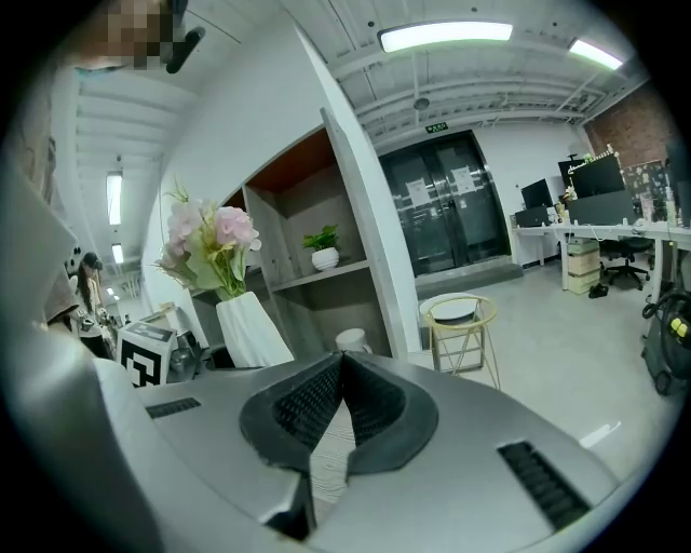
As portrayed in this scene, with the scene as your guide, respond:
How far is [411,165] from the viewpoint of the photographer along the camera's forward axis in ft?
8.607

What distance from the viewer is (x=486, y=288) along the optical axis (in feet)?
7.432

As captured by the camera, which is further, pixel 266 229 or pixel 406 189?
pixel 406 189

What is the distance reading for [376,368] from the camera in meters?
0.082

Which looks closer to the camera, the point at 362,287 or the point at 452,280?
the point at 362,287

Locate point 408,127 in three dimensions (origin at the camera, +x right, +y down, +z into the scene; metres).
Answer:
(1.044, -2.413, 2.064)

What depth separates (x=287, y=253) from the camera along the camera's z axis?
0.456m

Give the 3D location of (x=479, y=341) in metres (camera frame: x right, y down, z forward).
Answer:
(0.963, 0.489, 0.924)

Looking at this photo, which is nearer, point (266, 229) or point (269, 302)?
point (266, 229)

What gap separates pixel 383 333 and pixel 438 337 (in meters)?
0.819

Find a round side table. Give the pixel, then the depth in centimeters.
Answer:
(459,313), 102.3 centimeters

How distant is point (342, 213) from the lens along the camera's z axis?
41.3 centimetres

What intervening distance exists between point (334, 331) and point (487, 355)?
4.500 feet

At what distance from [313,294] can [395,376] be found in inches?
17.26

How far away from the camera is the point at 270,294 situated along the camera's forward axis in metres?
0.375

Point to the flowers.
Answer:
(211, 243)

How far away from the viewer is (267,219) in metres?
0.408

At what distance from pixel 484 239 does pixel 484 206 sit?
0.607 m

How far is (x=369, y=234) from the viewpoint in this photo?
0.911 feet
